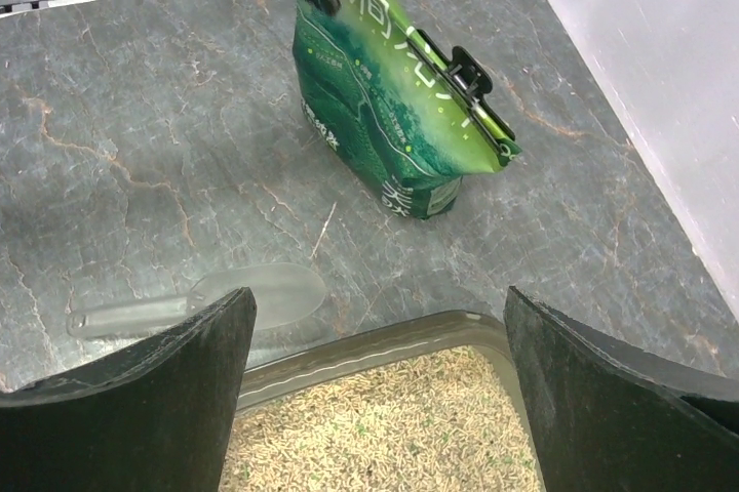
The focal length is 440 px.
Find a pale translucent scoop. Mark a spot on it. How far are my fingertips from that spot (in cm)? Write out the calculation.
Where the fingertips would meet: at (379, 299), depth ≈ 14.9 cm
Pale translucent scoop: at (288, 287), depth ≈ 43.5 cm
Ahead = object depth - fingertip depth = 43.5 - 14.9 = 28.6 cm
Right of the fingertips ≈ -9.3 cm
Down from the fingertips ≈ 2.2 cm
Straight-line distance = √(ahead² + right² + down²) = √(28.6² + (-9.3)² + 2.2²) = 30.2 cm
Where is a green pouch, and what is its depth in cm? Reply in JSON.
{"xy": [397, 110], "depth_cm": 35.1}
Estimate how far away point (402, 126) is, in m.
0.352
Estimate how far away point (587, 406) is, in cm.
9.0
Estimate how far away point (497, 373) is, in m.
0.413
